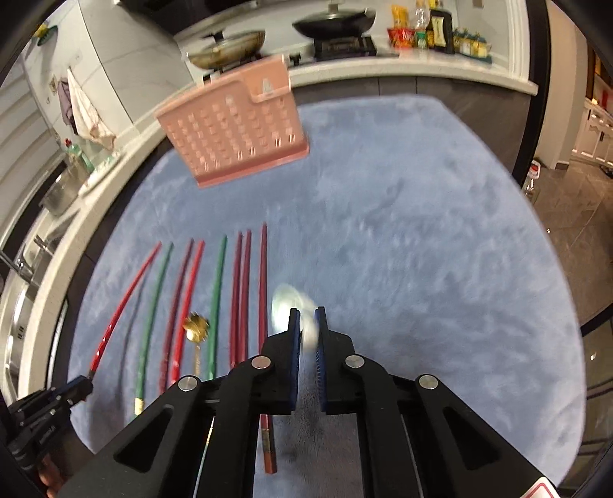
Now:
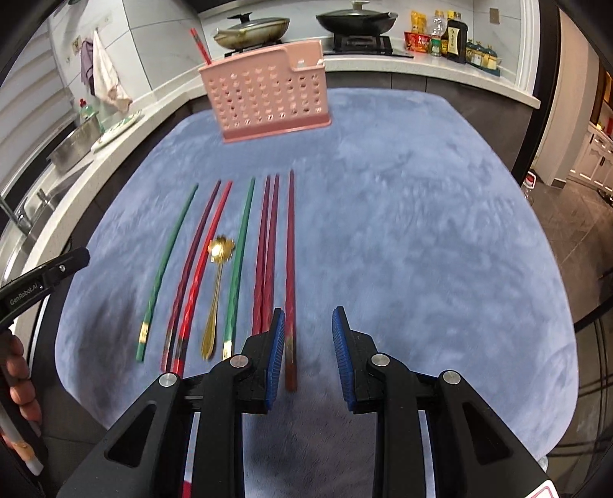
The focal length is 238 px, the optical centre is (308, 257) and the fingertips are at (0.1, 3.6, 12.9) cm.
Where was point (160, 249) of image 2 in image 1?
[143, 320]
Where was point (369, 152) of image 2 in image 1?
[352, 188]
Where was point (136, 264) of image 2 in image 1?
[123, 334]
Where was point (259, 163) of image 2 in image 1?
[231, 214]
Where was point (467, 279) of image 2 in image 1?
[465, 353]
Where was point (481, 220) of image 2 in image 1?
[486, 267]
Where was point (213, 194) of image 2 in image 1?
[186, 257]
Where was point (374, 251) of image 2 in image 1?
[356, 332]
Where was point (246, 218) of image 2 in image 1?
[218, 290]
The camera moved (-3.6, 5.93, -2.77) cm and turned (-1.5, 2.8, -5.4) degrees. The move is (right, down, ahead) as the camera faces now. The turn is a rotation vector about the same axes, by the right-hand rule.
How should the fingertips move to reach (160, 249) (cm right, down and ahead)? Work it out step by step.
Match in image 1: (143, 320)
Lens distortion: too large to triangulate
Estimated depth ≈ 24.3 cm
Right of the camera ≈ -17.6 cm
Down from the camera ≈ -0.9 cm
Offset = (right, down, depth) - fingertips = (-17.6, -0.9, 24.3) - (0.1, 3.6, 12.9) = (-17.7, -4.5, 11.4) cm
Would closing now pinch that exact spot? no
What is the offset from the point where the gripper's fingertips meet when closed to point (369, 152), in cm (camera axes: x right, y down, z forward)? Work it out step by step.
Match in image 1: (352, 188)
Lens distortion: too large to triangulate
Estimated depth ≈ 28.7 cm
Right of the camera ≈ 8.1 cm
Down from the camera ≈ -14.0 cm
Offset = (right, down, depth) - fingertips = (8.1, -14.0, 28.7) - (0.1, 3.6, 12.9) = (8.0, -17.6, 15.8) cm
Would closing now pinch that exact spot? no
